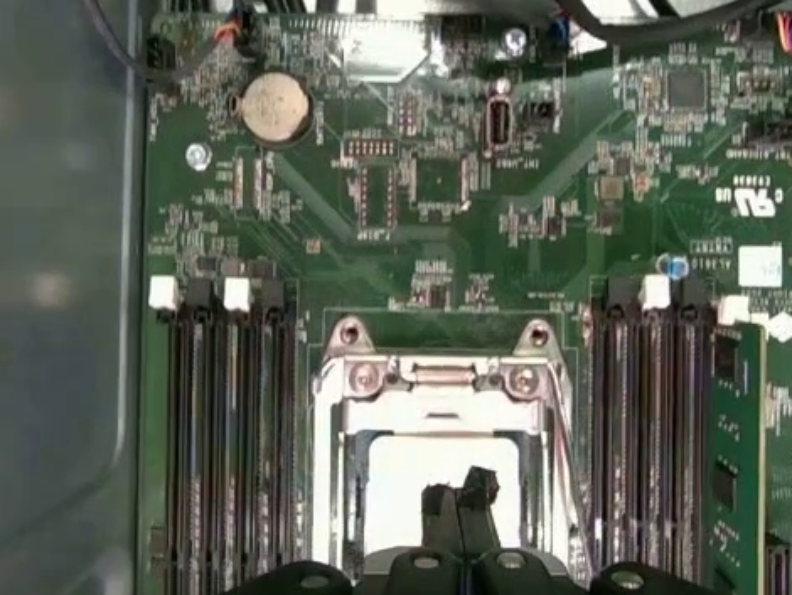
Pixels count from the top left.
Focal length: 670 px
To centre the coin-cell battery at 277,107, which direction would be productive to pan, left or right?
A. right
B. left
B
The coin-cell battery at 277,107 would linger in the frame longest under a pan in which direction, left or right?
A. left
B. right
A
